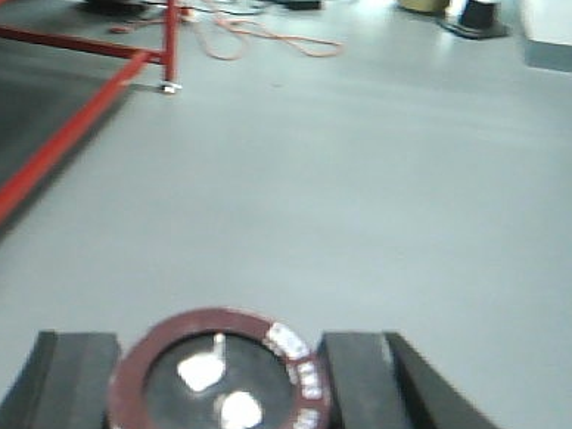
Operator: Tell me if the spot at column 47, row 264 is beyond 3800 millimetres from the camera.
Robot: No
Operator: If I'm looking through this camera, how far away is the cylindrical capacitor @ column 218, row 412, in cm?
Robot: 10.0 centimetres
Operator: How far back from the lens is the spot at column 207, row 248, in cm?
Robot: 188.2 centimetres
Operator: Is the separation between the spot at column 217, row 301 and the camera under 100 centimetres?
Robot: No
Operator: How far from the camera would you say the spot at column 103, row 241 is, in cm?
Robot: 186.9 centimetres
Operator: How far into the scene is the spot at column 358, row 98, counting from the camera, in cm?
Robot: 264.7 centimetres
